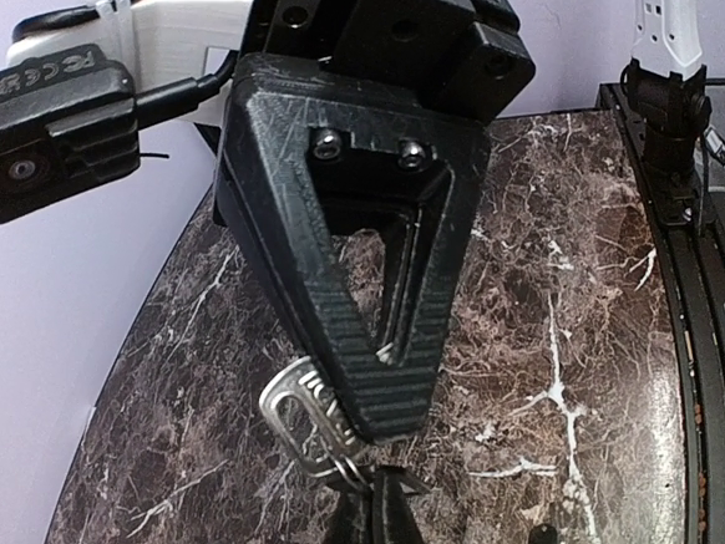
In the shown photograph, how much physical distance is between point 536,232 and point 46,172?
44.3cm

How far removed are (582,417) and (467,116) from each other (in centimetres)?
29.7

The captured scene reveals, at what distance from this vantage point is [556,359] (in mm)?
344

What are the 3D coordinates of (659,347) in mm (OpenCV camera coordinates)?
(259, 67, 307)

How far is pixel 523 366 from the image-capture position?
0.353 metres

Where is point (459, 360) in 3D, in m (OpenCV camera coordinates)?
(0.089, 0.081, 0.382)

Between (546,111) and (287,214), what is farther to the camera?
(546,111)

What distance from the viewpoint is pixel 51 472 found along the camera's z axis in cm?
46.0

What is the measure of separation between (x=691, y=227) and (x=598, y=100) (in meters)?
0.309

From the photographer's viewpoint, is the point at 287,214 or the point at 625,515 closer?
the point at 287,214

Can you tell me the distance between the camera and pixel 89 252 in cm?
56.9

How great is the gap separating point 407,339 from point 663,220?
42.0 centimetres

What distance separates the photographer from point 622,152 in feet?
1.501

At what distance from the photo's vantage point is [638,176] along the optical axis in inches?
16.77

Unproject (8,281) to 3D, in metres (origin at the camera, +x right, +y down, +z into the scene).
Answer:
(-0.483, 0.014, 0.443)

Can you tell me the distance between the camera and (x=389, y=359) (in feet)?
0.290

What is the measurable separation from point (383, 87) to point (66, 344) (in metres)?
0.629

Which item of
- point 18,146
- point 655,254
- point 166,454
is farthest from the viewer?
point 166,454

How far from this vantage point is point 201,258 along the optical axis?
641 mm

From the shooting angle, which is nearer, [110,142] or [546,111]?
[110,142]

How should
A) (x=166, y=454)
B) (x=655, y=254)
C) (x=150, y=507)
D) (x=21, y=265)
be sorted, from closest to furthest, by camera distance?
(x=655, y=254) → (x=150, y=507) → (x=166, y=454) → (x=21, y=265)

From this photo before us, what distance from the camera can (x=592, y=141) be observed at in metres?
0.489

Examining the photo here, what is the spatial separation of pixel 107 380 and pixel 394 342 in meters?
0.630
